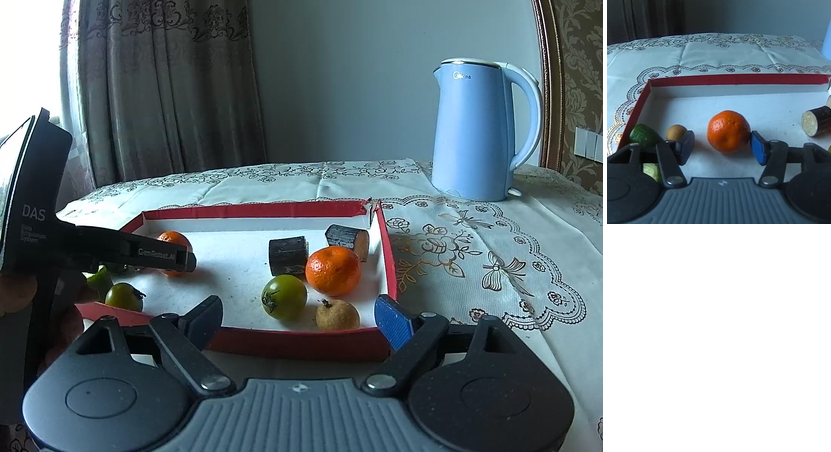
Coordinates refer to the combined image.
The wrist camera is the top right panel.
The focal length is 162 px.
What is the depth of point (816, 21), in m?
0.846
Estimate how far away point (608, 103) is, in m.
0.222
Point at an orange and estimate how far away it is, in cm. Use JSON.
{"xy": [728, 131], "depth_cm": 14.3}
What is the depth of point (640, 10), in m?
0.710
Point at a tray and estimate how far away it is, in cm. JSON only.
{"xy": [740, 79], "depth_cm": 23.4}
